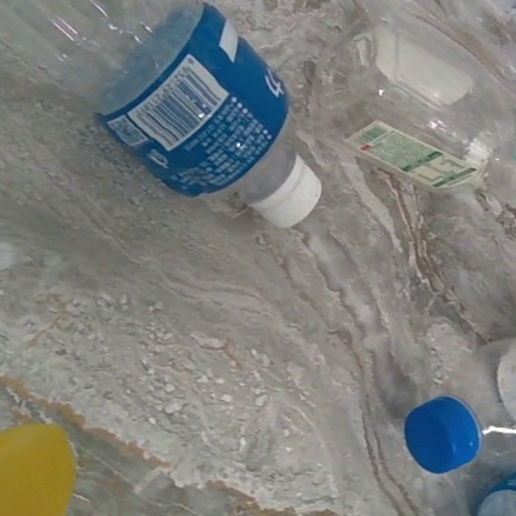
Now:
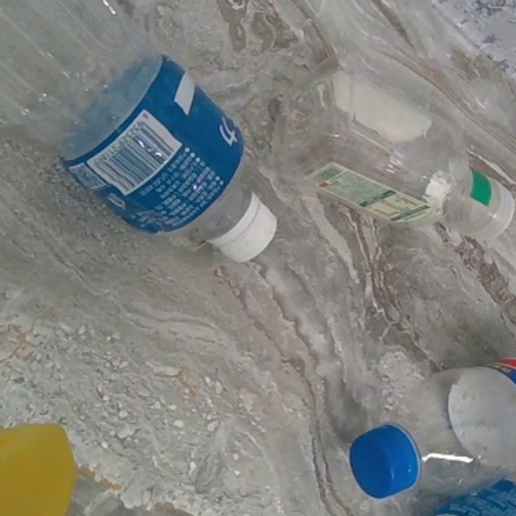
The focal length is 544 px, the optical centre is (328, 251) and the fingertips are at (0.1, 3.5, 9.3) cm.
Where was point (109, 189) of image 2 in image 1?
[151, 145]
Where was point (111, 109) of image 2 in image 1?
[154, 54]
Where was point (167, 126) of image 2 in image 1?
[213, 72]
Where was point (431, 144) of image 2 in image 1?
[476, 103]
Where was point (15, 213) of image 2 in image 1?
[50, 176]
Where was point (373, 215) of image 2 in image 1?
[414, 182]
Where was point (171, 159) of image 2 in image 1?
[218, 110]
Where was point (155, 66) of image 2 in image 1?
[197, 11]
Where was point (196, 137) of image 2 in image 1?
[242, 87]
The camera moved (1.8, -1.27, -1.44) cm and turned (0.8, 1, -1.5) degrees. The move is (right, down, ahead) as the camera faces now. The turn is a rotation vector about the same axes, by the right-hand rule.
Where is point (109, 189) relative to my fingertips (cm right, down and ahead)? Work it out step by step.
In image 1: (151, 145)
Lens distortion: small
Without the rotation = (151, 145) rotated by (-0.8, -1, 1.5) degrees = (144, 148)
Parallax in y = 148 - 189 = -41 px
Pixels from centre = 148 - 251 = -103 px
Depth = (focal length * move down - pixels from centre * move ahead) / parallax = (544 * (-1.27) - (-103) * (-1.44)) / (-41) = (-690.88 - 148.32) / (-41) = -839.2 / (-41) = 20.5 cm
Right of the camera = (x - centre x) * depth / focal length = (109 - 328) * 20.5 / 544 = -8.3 cm
Down from the camera = (y - centre y) * depth / focal length = (189 - 251) * 20.5 / 544 = -2.3 cm
From the fingertips = (right, down, depth) - fingertips = (-8.3, -2.3, 20.5) - (0.1, 3.5, 9.3) = (-8.4, -5.8, 11.2) cm
Is that point where the fingertips would close? no
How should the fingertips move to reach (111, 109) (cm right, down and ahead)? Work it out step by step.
In image 1: (154, 54)
Lens distortion: small
Without the rotation = (154, 54) rotated by (-0.8, -1, 1.5) degrees = (150, 57)
Parallax in y = 57 - 109 = -52 px
Pixels from centre = 57 - 251 = -194 px
Depth = (focal length * move down - pixels from centre * move ahead) / parallax = (544 * (-1.27) - (-194) * (-1.44)) / (-52) = (-690.88 - 279.36) / (-52) = -970.24 / (-52) = 18.7 cm
Right of the camera = (x - centre x) * depth / focal length = (111 - 328) * 18.7 / 544 = -7.5 cm
Down from the camera = (y - centre y) * depth / focal length = (109 - 251) * 18.7 / 544 = -4.9 cm
From the fingertips = (right, down, depth) - fingertips = (-7.5, -4.9, 18.7) - (0.1, 3.5, 9.3) = (-7.6, -8.4, 9.4) cm
Is that point where the fingertips would close? no
